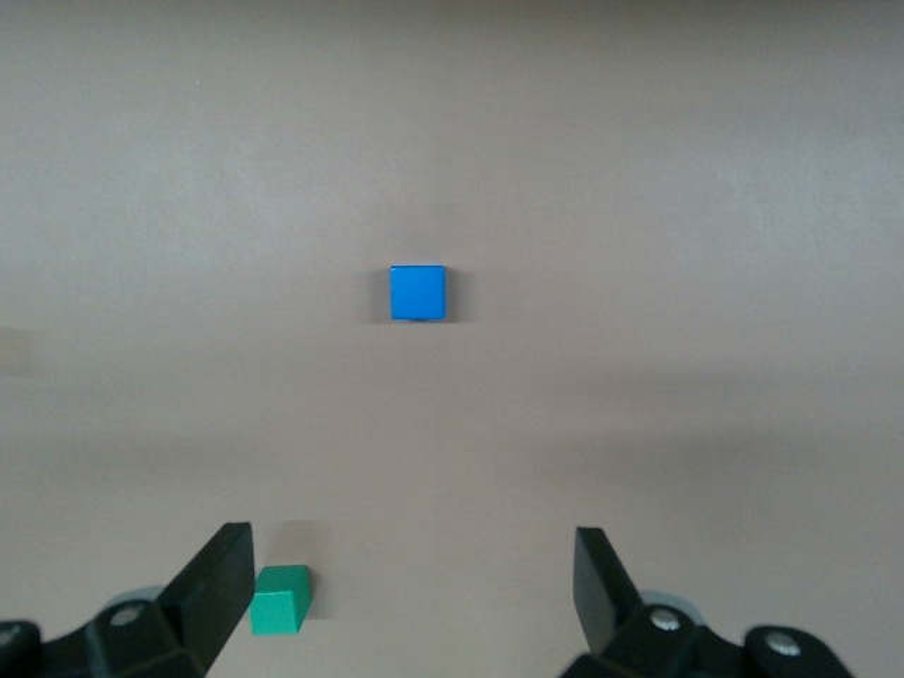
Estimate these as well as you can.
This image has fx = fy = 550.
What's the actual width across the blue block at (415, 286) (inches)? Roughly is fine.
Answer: roughly 2 inches
